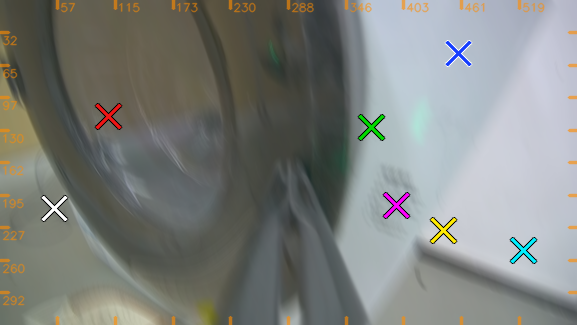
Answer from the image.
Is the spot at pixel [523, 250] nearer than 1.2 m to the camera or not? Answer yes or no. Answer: yes
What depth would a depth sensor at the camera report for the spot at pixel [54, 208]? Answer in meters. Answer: 0.681
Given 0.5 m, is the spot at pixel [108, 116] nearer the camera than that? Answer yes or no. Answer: yes
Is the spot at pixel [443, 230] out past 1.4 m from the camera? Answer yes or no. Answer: no
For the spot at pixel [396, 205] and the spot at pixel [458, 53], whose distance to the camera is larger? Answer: spot at pixel [396, 205]
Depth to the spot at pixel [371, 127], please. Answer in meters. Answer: 0.146
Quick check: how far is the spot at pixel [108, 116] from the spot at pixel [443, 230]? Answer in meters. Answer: 0.852
